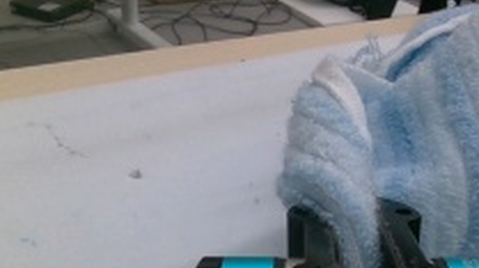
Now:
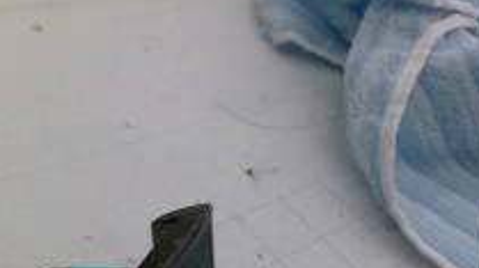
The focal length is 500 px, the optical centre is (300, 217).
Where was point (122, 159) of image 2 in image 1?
out of view
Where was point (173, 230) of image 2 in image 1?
on the gripper
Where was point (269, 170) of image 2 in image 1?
out of view
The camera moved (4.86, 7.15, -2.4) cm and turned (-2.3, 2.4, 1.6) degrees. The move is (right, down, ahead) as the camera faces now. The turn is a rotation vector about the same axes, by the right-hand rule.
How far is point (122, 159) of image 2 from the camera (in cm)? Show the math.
Same point in image 1: out of view, so can't triangulate
Estimated depth ≈ 19.1 cm
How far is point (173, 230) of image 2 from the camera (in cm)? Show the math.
Same point in image 1: it moves with the camera, so can't triangulate
Estimated depth ≈ 8.9 cm
